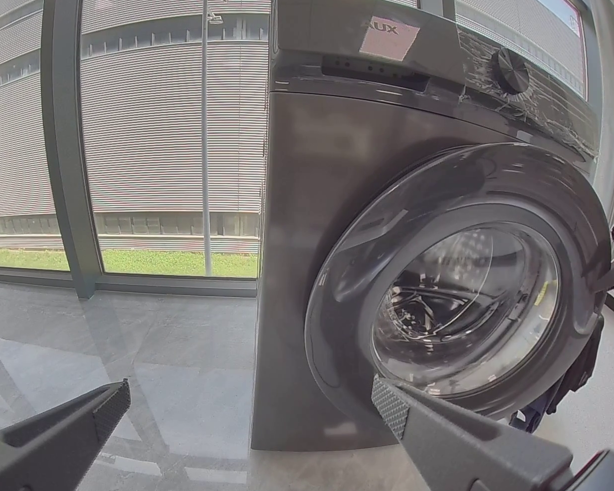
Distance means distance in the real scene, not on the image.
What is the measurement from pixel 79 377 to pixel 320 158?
0.91 m

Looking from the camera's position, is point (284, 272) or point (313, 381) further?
point (313, 381)

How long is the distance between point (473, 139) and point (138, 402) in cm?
91.4

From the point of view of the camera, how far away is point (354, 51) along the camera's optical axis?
22.7cm

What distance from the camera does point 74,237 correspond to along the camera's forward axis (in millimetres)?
798

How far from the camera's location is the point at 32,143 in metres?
0.69

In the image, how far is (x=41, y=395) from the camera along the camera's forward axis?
43.7 cm

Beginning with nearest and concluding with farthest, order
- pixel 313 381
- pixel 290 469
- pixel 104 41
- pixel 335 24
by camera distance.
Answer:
pixel 335 24 < pixel 313 381 < pixel 290 469 < pixel 104 41

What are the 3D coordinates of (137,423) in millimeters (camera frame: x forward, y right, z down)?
(490, -417, 474)

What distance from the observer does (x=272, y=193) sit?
28.5cm

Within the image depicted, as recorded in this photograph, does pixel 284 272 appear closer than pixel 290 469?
Yes

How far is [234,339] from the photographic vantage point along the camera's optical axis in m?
0.87

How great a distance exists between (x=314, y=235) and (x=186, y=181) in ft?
2.79

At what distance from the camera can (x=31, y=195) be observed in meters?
0.78

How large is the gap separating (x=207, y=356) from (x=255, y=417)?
0.40 meters

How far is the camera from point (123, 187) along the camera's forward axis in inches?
35.70

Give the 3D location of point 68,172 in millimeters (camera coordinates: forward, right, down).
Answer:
(729, -919, -310)

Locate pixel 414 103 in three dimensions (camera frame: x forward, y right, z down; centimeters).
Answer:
(26.4, 12.3, -15.4)

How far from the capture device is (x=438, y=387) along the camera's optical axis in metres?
0.46

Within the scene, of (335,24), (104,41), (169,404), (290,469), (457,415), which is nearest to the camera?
(457,415)

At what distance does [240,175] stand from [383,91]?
2.701 ft

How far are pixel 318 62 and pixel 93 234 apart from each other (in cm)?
120.8
